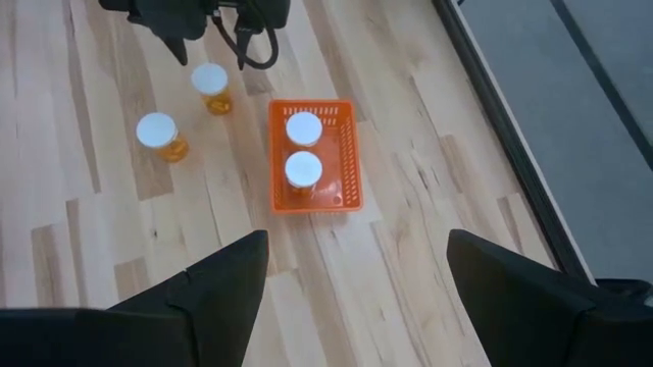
Prompt: Is the width of the white cap near column 302, row 163 too great for fingers that open to 0.09 m?
A) No
B) Yes
Response: A) No

Prompt: the move from the orange basket near column 337, row 194 to the white cap near column 302, row 163 in camera left/right, up/down, forward/back?
A) left 0.044 m, up 0.039 m and back 0.063 m
B) right 0.044 m, up 0.039 m and back 0.063 m
C) right 0.044 m, down 0.039 m and back 0.063 m
D) left 0.044 m, down 0.039 m and back 0.063 m
Response: A) left 0.044 m, up 0.039 m and back 0.063 m

